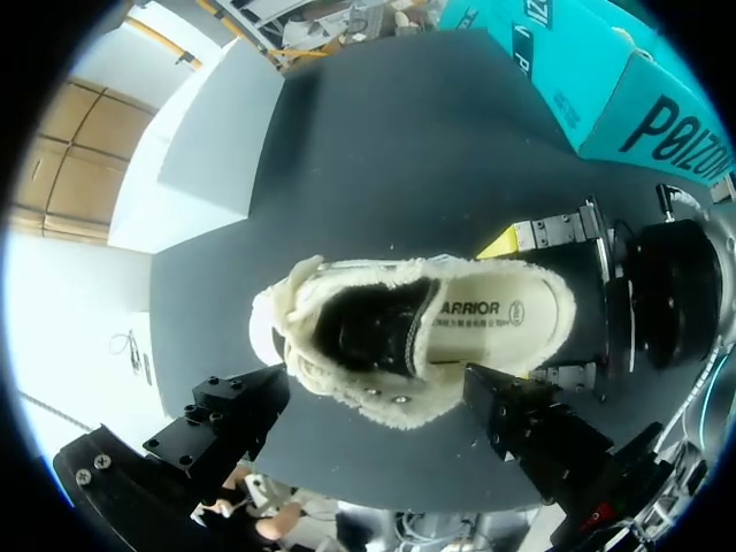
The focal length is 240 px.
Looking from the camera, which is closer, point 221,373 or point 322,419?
point 322,419

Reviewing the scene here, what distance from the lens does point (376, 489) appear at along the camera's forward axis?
0.639 feet

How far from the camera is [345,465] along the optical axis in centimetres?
20.9

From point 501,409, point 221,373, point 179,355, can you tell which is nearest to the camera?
point 501,409

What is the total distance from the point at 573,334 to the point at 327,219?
0.854 feet

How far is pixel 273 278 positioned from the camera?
0.25 m

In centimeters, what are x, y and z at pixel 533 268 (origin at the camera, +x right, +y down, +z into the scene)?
(10.7, -1.0, 14.0)

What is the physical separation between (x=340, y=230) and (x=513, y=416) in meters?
0.21

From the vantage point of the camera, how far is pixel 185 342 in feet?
1.03

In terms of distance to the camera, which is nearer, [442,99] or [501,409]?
[501,409]

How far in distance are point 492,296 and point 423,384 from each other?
0.268ft

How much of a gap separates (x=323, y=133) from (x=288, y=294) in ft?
0.72

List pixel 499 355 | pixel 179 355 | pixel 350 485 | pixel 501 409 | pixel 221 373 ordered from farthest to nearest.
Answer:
pixel 179 355, pixel 221 373, pixel 350 485, pixel 499 355, pixel 501 409

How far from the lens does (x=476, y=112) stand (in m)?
0.20

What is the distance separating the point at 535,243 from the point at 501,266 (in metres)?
0.03

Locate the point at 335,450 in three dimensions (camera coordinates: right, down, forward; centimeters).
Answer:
(-4.3, 17.8, 21.3)

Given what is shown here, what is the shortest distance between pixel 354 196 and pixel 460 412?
0.743 ft

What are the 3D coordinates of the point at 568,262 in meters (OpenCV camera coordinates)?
(0.168, -0.018, 0.161)

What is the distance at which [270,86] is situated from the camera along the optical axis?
0.27 meters

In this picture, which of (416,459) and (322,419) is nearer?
(416,459)

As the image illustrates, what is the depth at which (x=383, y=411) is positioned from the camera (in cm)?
10.3

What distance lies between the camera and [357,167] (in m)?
0.23

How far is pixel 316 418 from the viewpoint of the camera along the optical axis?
0.22 meters
